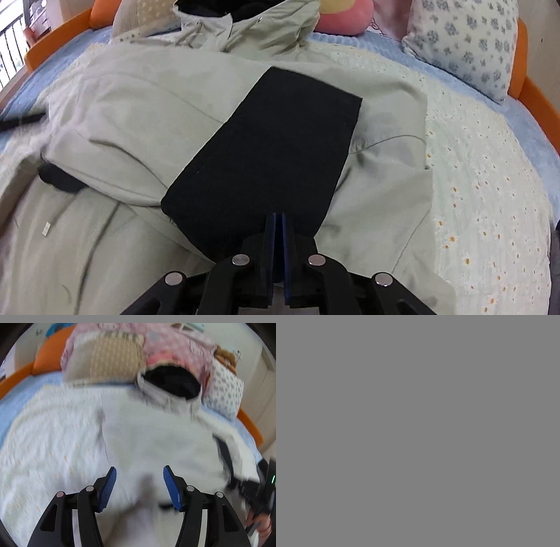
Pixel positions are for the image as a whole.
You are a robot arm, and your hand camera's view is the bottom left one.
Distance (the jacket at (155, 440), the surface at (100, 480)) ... 0.10 meters
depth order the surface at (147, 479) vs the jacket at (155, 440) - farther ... the jacket at (155, 440)
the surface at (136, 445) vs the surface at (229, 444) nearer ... the surface at (136, 445)
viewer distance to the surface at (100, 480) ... 0.08 meters
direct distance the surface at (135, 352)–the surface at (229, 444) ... 0.54 meters
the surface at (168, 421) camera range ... 0.20 meters
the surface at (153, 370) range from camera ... 0.32 meters
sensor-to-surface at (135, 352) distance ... 0.35 meters
